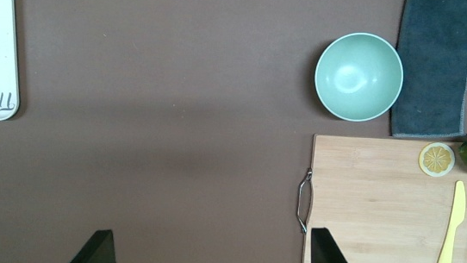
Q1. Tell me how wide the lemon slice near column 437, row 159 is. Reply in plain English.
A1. Maybe 0.059m.

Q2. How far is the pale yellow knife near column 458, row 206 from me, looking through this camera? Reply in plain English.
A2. The pale yellow knife near column 458, row 206 sits about 0.562m away.

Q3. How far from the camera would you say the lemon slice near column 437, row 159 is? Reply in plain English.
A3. 0.551m from the camera.

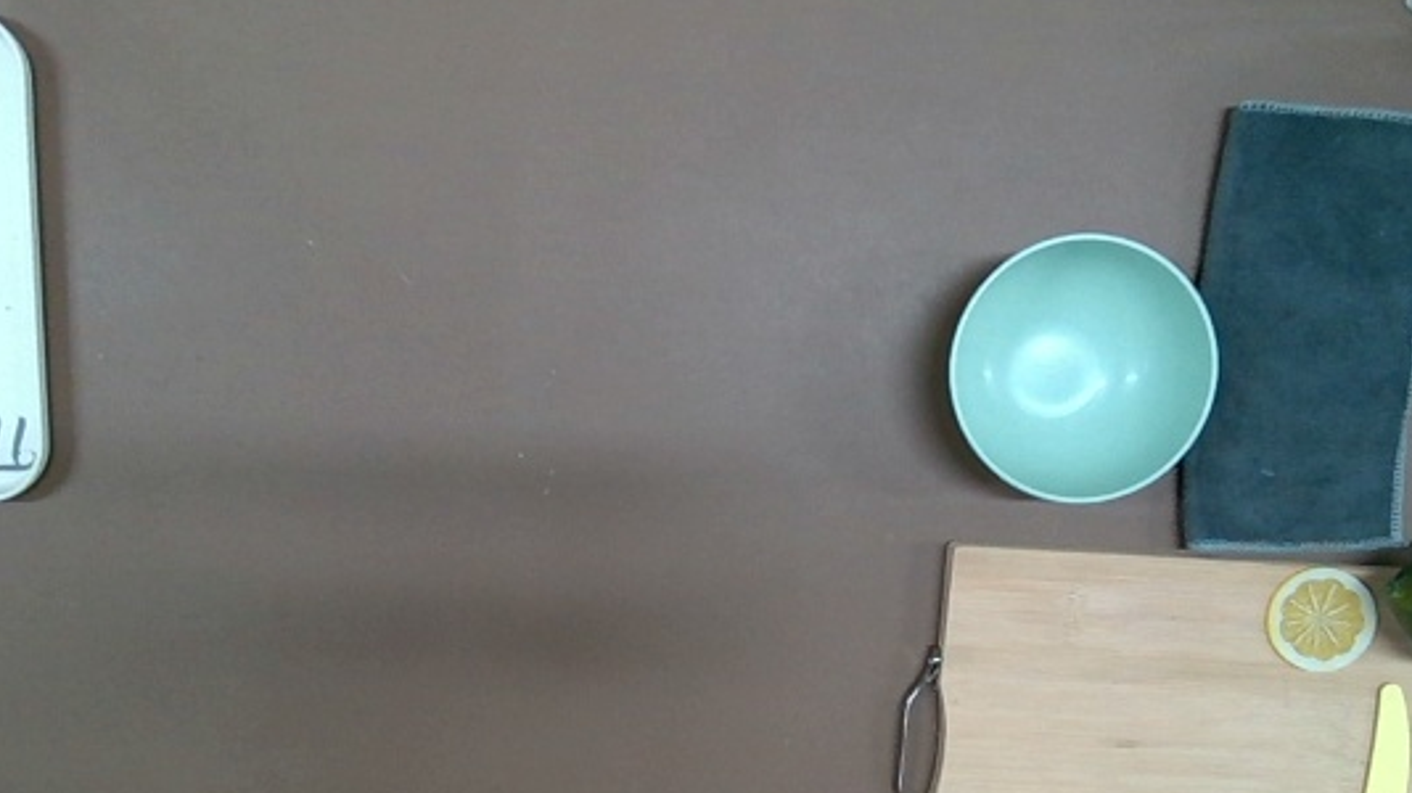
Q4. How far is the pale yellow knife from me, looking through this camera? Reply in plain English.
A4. The pale yellow knife sits about 0.566m away.

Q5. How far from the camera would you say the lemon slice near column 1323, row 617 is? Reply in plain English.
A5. 0.555m from the camera.

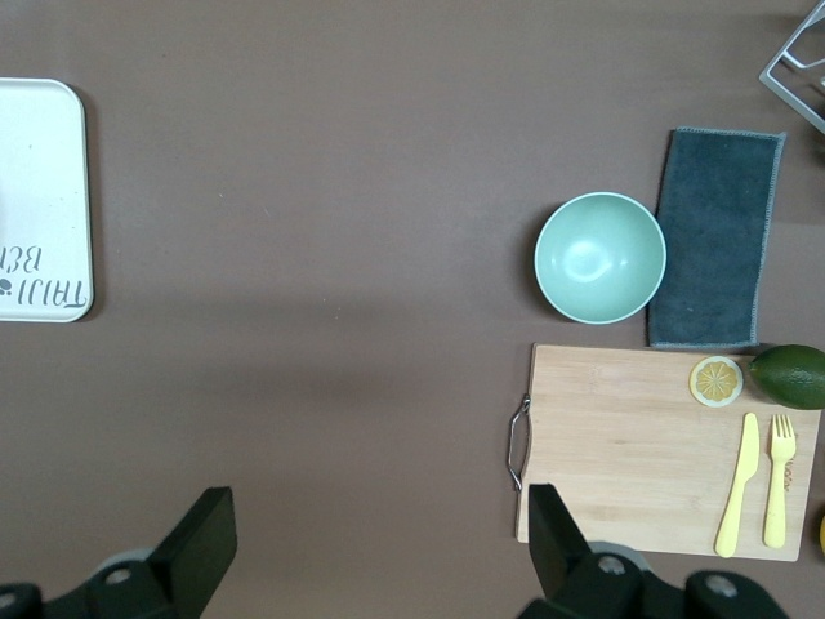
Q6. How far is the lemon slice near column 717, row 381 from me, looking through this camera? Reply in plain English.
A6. The lemon slice near column 717, row 381 sits about 0.552m away.

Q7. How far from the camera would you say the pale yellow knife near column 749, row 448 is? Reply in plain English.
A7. 0.563m from the camera.

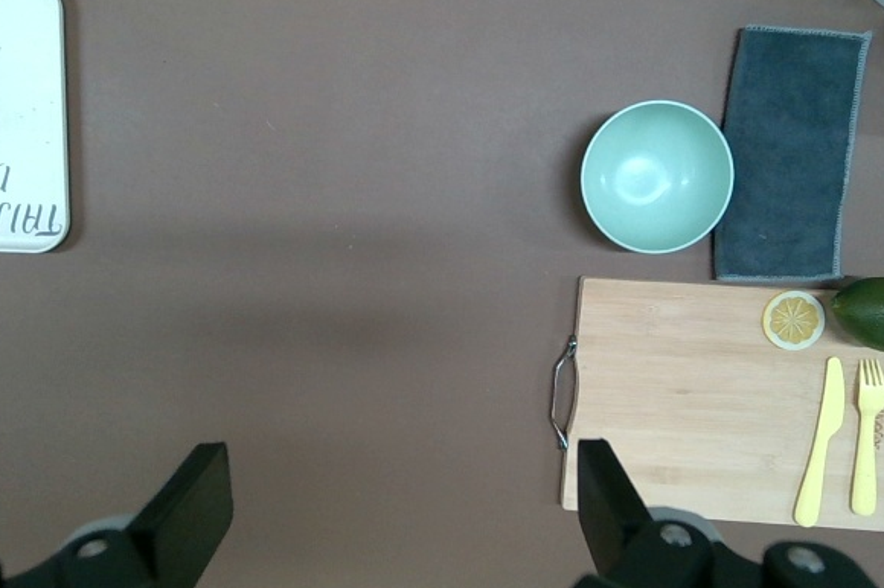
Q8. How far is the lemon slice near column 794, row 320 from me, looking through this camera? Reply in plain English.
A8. The lemon slice near column 794, row 320 sits about 0.561m away.

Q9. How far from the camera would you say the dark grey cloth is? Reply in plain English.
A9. 0.549m from the camera.

